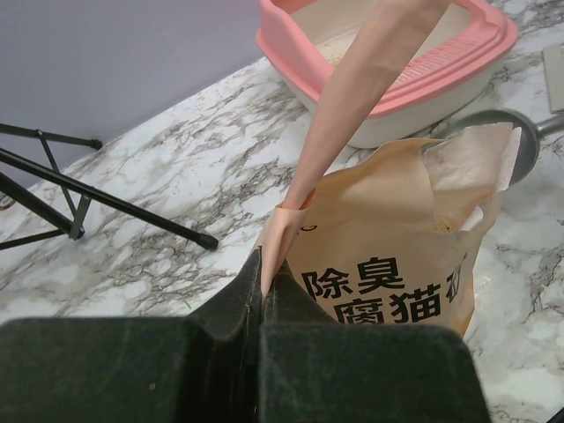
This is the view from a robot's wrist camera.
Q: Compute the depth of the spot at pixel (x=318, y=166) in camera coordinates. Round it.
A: 10 cm
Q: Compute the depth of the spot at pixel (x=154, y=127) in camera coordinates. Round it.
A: 66 cm
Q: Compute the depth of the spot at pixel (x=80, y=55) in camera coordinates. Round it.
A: 57 cm
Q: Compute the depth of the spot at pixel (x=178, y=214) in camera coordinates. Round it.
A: 51 cm
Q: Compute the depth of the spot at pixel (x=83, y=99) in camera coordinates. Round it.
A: 61 cm
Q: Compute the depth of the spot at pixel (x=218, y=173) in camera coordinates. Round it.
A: 54 cm
